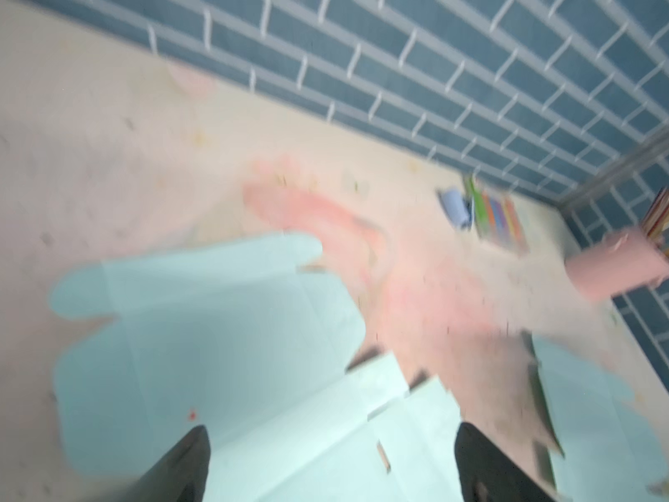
In camera coordinates, the surface at <248, 133> has a depth of 355 mm.
In camera coordinates, the surface at <412, 343> has a depth of 295 mm.
In camera coordinates, the surface at <517, 69> has a depth of 467 mm.
